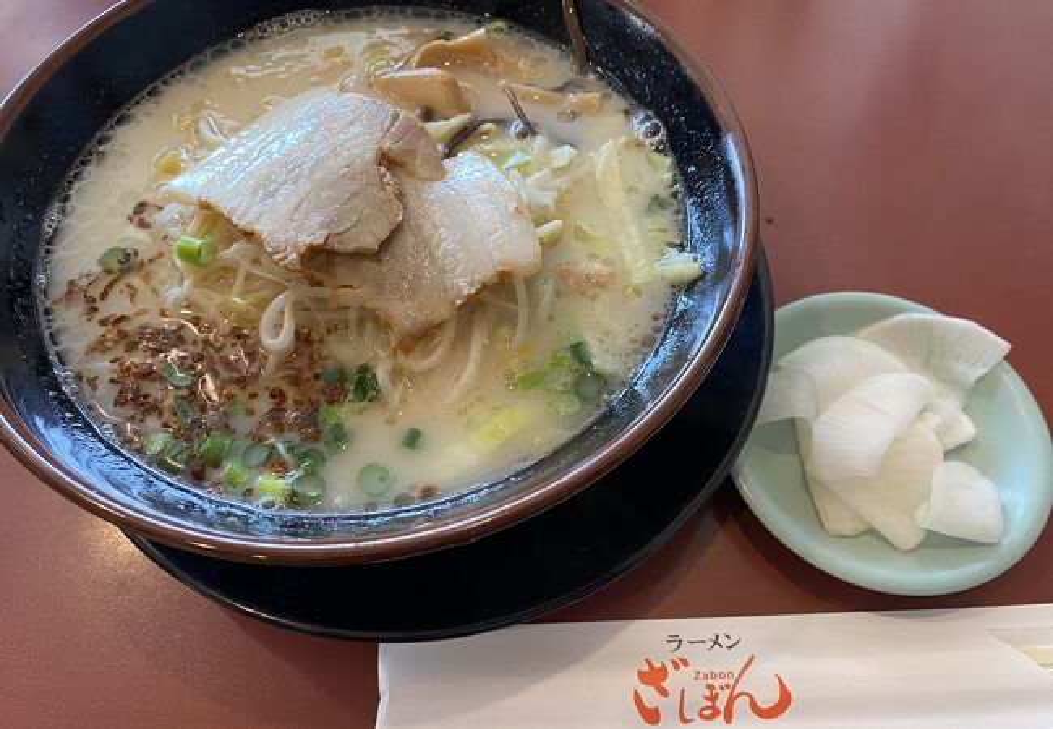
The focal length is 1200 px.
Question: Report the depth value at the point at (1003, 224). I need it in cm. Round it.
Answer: Roughly 45 cm.

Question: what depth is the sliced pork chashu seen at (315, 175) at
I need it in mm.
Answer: Roughly 361 mm.

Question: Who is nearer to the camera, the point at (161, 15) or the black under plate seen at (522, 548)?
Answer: The black under plate seen at (522, 548).

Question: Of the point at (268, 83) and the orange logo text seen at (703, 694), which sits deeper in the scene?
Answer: The point at (268, 83).

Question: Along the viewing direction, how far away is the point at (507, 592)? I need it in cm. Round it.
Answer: Roughly 33 cm.

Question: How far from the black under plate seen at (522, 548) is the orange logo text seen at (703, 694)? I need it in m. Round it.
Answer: Roughly 0.06 m.

